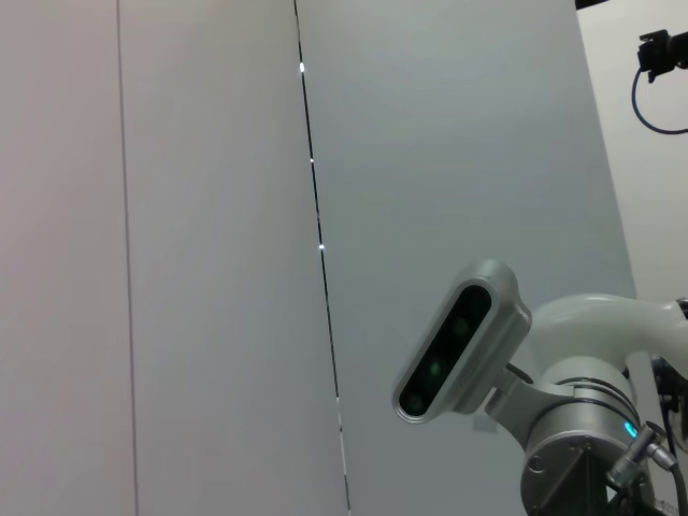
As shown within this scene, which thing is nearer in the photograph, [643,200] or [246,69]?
[246,69]

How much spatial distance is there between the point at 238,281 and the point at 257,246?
0.231ft

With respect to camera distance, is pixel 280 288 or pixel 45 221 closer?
pixel 45 221

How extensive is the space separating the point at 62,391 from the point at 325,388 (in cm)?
46.9

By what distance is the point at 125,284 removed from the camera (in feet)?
1.938

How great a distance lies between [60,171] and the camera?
544mm

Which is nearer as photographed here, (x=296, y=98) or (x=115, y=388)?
(x=115, y=388)

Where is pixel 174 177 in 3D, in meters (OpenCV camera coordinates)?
(-0.170, -0.087, 0.688)

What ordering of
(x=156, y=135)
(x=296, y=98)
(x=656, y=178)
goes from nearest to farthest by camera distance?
1. (x=156, y=135)
2. (x=296, y=98)
3. (x=656, y=178)

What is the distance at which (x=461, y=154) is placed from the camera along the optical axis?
0.902 meters

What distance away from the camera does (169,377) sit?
2.043 feet

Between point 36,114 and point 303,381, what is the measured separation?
48.1 centimetres

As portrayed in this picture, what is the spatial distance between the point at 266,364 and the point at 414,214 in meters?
0.306

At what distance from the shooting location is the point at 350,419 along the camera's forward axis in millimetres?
936

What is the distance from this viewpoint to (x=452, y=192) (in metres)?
0.903

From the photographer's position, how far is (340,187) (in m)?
0.986

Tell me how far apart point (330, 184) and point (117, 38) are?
0.419 metres

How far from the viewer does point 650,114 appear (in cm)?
199.7

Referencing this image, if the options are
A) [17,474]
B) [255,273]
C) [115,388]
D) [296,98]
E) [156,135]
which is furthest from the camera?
[296,98]

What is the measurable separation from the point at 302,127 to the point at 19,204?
1.886ft

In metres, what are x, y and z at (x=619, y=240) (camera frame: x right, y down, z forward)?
(0.343, -0.025, 0.801)

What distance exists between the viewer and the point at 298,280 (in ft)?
2.977

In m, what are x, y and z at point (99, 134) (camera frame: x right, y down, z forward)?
(-0.213, -0.114, 0.594)
